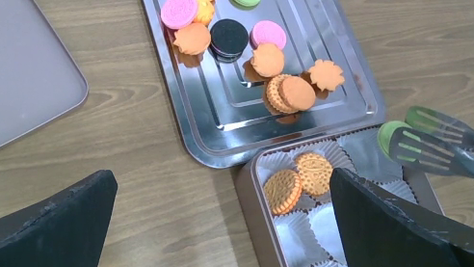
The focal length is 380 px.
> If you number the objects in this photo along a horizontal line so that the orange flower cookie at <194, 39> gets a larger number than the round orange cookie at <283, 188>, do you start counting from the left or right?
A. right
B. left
A.
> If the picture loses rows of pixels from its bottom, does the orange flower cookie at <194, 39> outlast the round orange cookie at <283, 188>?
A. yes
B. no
A.
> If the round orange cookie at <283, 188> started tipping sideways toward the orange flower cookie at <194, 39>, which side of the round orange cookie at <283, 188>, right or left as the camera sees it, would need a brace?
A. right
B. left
B.
